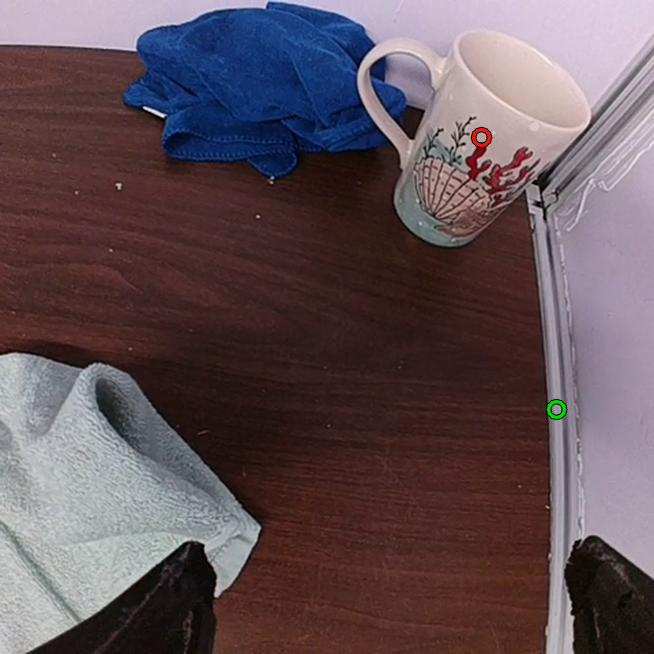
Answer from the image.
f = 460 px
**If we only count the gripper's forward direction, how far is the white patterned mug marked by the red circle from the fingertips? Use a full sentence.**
The gripper's remaining advance to be level with the white patterned mug marked by the red circle is 19.7 centimeters.

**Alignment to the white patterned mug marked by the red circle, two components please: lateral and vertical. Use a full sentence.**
The sideways and vertical offset from the gripper's axis to the white patterned mug marked by the red circle is 5.1 centimeters to the right and 8.7 centimeters up.

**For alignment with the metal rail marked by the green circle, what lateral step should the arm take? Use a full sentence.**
To line the gripper up with the metal rail marked by the green circle, it needs to move 12.2 centimeters to the right.

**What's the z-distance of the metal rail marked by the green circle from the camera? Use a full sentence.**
The distance between the lens and the metal rail marked by the green circle is 31.6 centimeters.

